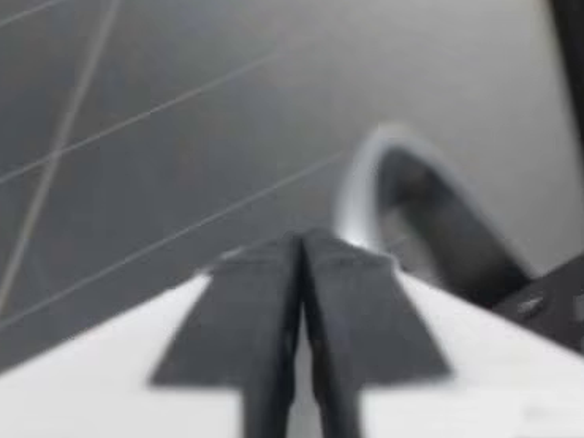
The difference in camera distance, the point at column 7, row 136 minus the point at column 390, row 294, is 0.25 metres.
The difference in camera distance, the point at column 472, row 113 minus the point at column 7, row 132, is 0.09 metres.
The difference in camera distance, the point at column 266, row 198 minus the point at column 38, row 51, is 0.05 metres.
